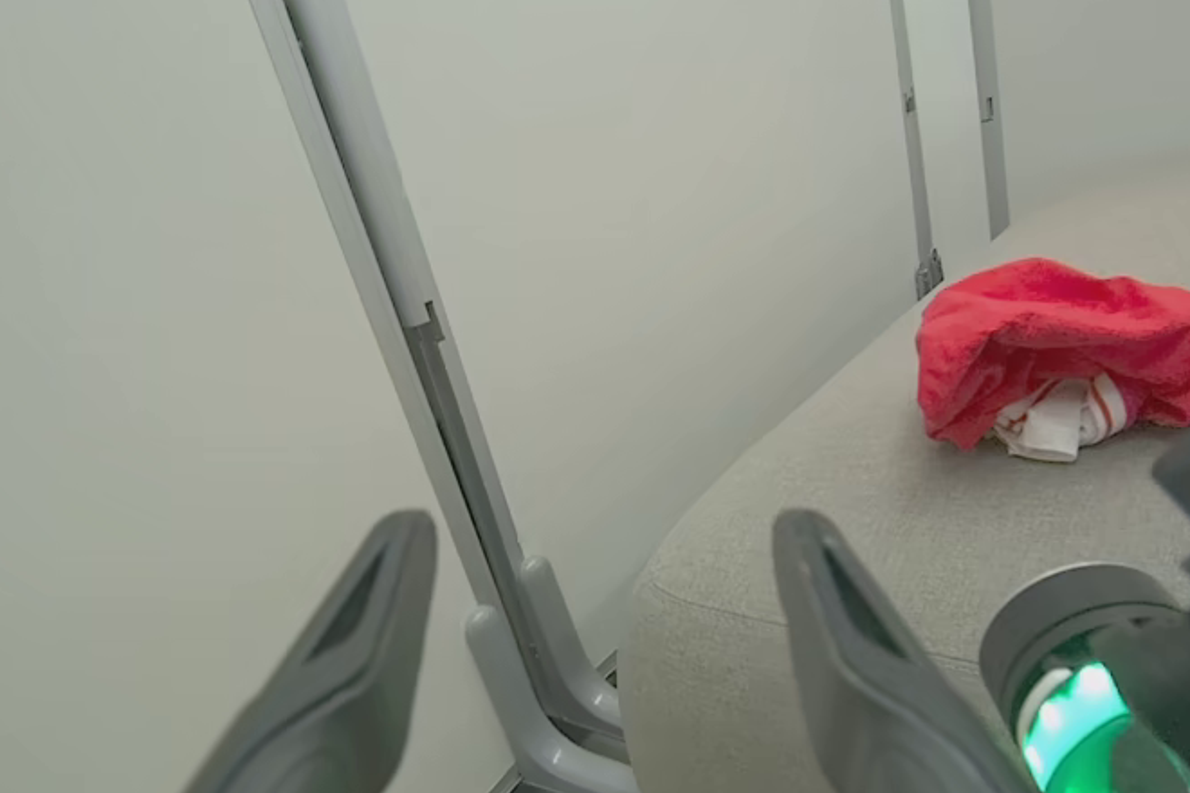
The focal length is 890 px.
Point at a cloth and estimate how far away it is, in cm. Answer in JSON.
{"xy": [1037, 325], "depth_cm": 45.6}
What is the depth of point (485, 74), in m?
0.756
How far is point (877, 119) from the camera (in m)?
1.365
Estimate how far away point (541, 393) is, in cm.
83.7
